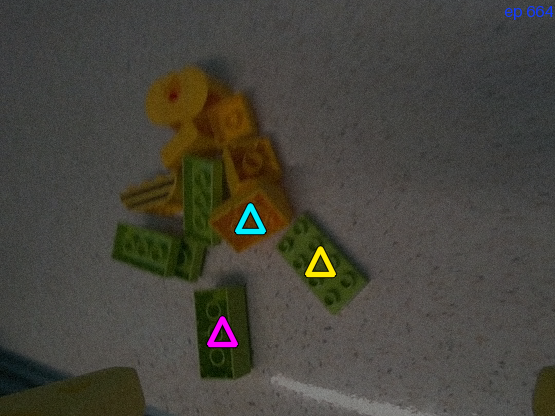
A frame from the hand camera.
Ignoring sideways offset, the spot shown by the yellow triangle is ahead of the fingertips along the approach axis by 16.0cm.
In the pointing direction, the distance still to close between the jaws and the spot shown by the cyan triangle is 17.6cm.
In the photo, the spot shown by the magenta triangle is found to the left of the gripper.
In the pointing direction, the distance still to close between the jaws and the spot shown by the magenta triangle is 15.4cm.
